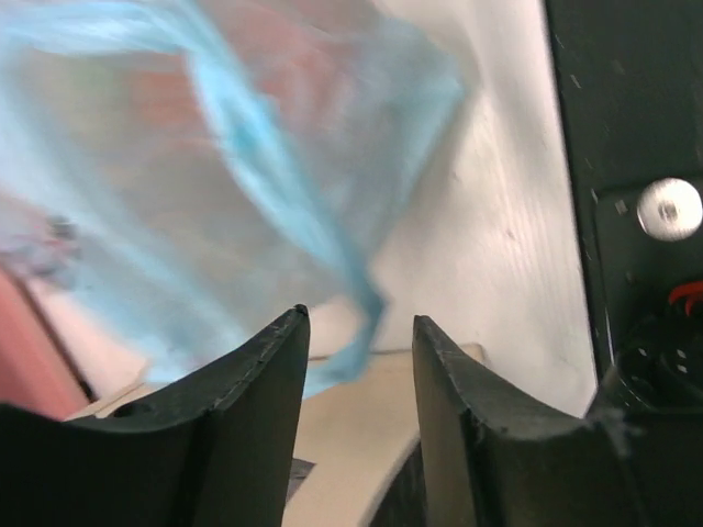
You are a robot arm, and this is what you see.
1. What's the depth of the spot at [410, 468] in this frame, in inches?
Its depth is about 10.3 in.
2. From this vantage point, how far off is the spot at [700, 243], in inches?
Roughly 9.5 in.
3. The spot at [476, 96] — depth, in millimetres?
Roughly 283 mm.
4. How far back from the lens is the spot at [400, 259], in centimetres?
Depth: 33.5 cm.
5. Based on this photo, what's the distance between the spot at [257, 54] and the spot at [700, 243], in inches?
Roughly 11.2 in in a straight line.
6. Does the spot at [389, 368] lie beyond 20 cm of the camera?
yes
